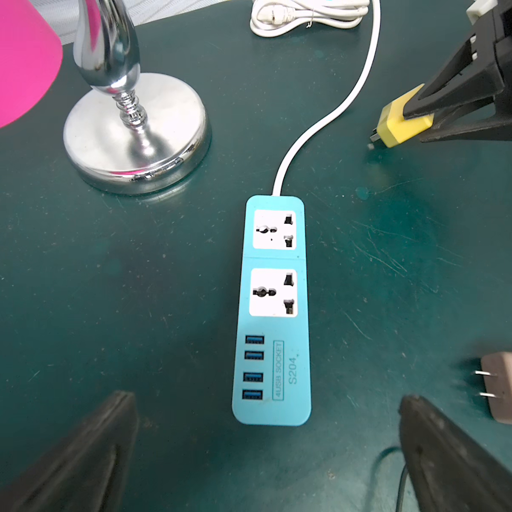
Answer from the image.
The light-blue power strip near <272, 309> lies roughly 0.103 meters from the fingertips.
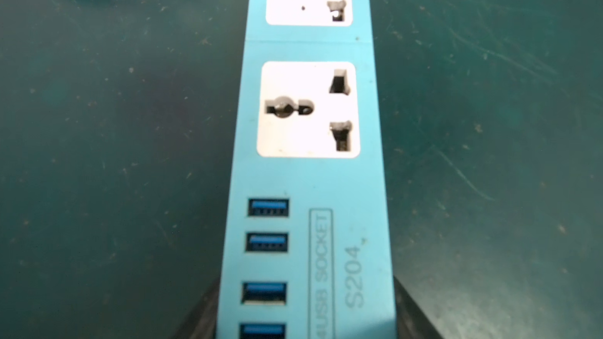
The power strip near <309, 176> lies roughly 0.043 meters from the fingertips.
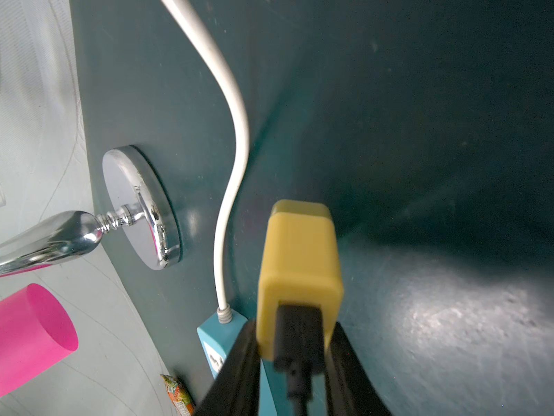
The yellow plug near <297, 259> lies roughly 0.040 meters from the fingertips.
